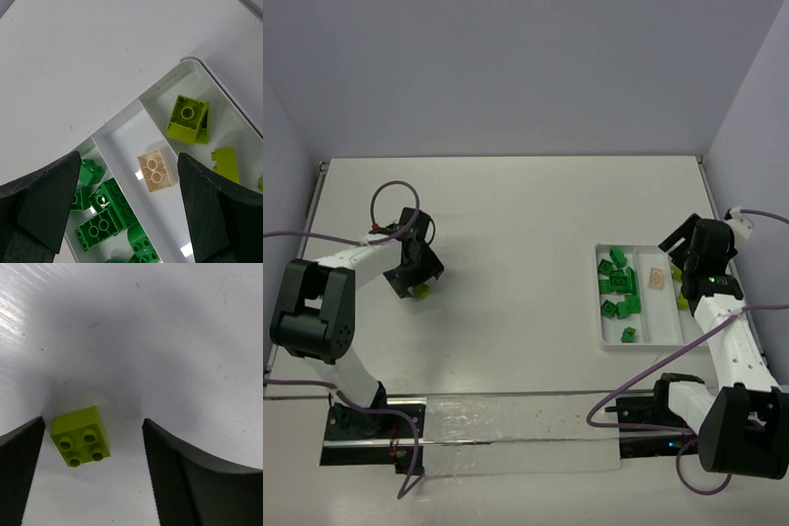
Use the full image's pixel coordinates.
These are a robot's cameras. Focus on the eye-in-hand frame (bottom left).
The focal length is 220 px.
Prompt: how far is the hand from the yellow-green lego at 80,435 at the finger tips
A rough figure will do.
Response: approx. 16 mm

